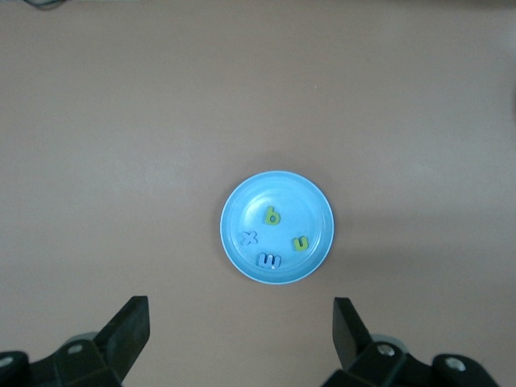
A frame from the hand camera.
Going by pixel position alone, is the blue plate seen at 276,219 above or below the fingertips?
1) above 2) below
1
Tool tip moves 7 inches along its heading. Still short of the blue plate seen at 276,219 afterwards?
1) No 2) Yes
2
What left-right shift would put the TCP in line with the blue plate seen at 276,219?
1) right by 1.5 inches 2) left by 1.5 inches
1
